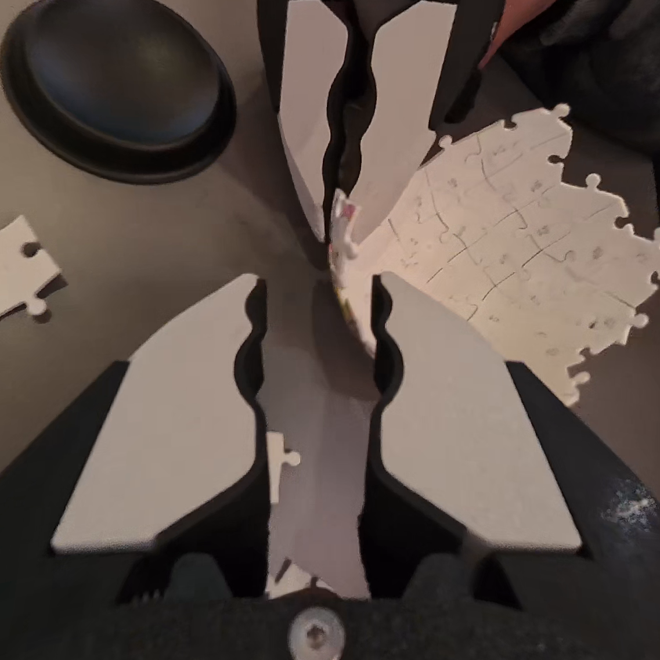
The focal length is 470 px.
distance from camera to the spot at 185,154 = 19.3cm
depth separation the spot at 540,554 to the spot at 534,21 = 20.6cm
depth reading for the black dome stand at 116,82 = 18.0cm
depth at the spot at 282,294 = 20.7cm
viewer distance to the spot at 2,284 = 15.8cm
farther one between the spot at 545,299 and the spot at 606,556 = the spot at 545,299
